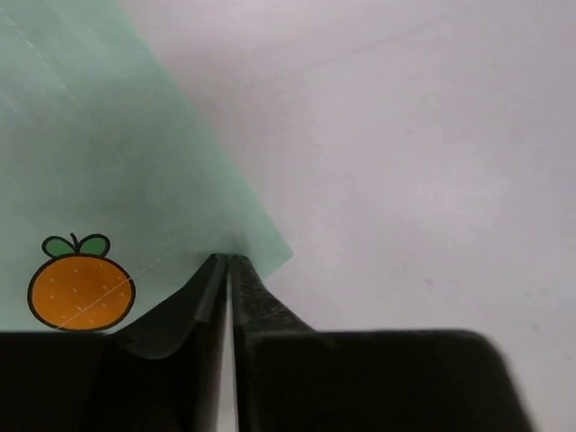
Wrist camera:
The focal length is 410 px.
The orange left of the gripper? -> yes
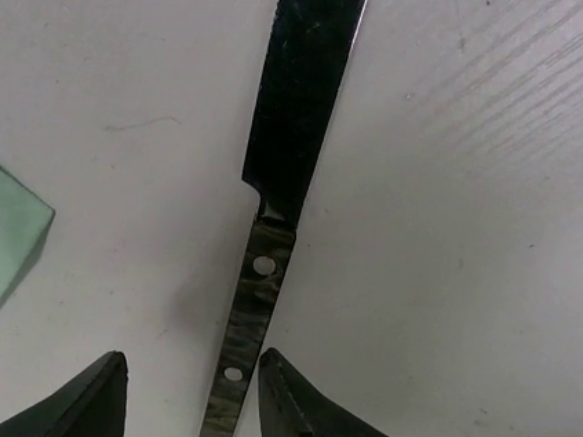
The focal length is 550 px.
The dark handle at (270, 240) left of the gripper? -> no
